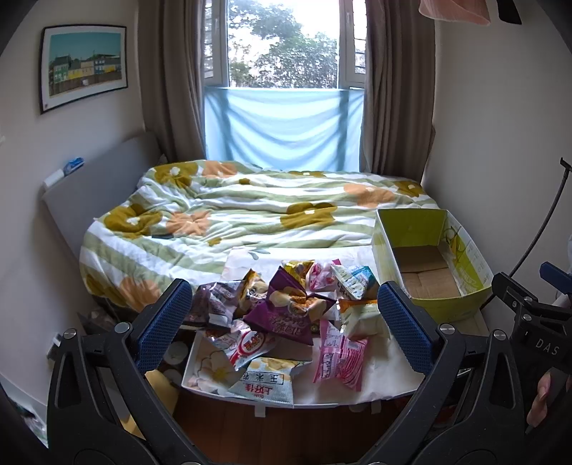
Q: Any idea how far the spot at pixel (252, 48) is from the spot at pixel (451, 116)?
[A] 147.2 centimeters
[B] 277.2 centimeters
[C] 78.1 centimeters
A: [A]
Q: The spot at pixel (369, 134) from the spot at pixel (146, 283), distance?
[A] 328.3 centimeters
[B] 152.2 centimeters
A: [B]
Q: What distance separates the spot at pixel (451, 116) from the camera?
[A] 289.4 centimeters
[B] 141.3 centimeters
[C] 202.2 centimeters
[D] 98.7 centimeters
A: [D]
